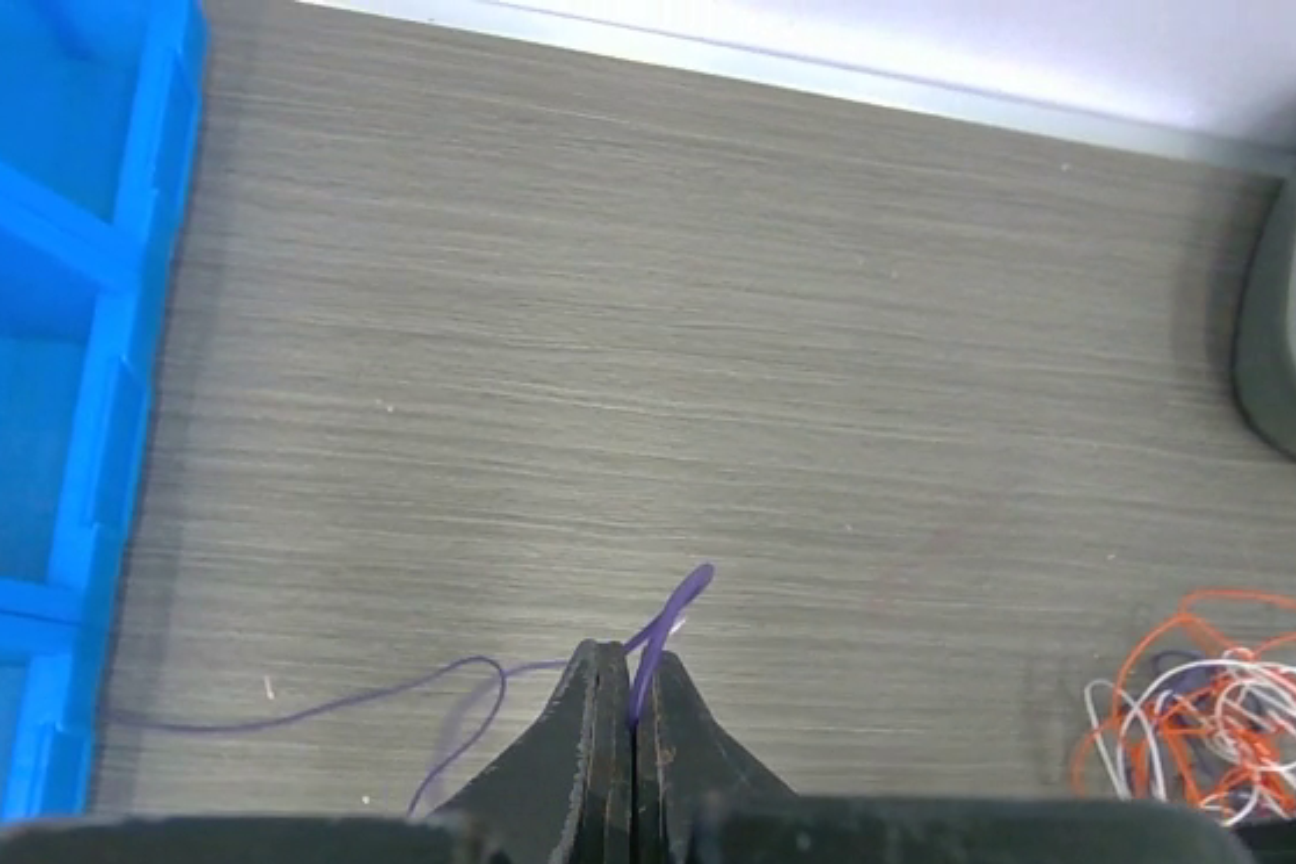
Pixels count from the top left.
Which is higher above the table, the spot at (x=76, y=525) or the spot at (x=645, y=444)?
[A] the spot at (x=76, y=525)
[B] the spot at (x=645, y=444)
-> A
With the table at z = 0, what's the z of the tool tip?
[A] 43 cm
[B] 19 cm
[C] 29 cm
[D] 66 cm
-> C
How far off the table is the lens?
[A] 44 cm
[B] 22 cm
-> A
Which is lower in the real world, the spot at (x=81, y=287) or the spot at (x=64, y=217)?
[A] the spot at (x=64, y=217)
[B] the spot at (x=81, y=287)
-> B
